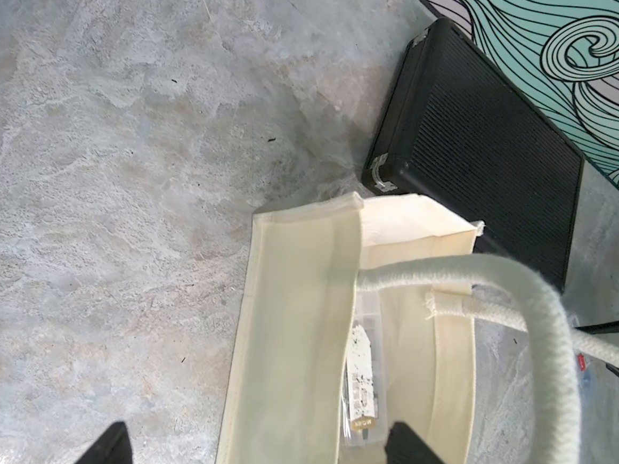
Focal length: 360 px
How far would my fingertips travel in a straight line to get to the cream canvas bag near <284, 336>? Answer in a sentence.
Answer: It's 18.5 cm.
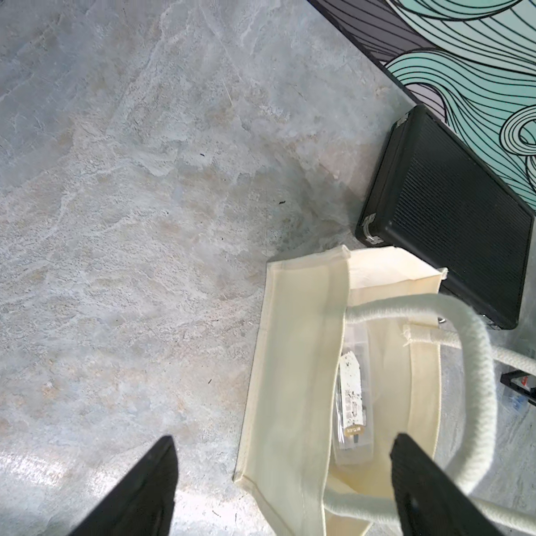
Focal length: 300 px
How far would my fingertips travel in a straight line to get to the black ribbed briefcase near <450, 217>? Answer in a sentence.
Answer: It's 44.7 cm.
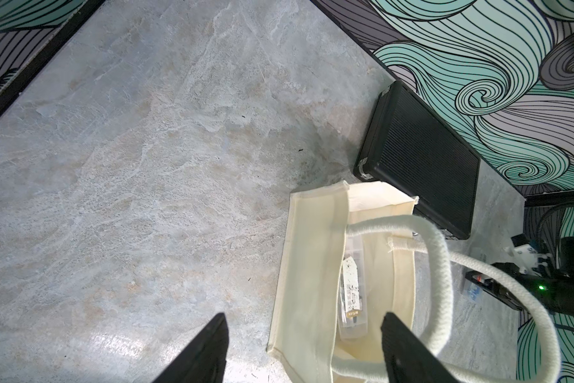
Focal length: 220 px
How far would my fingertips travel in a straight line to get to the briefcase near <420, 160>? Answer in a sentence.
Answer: It's 44.6 cm.
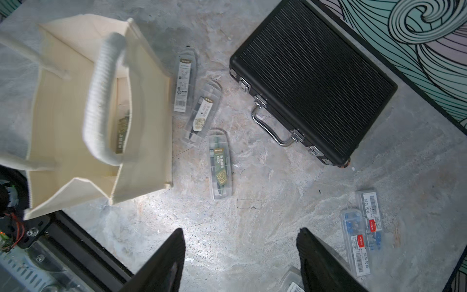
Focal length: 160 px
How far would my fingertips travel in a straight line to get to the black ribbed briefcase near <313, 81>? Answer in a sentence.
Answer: It's 34.3 cm.
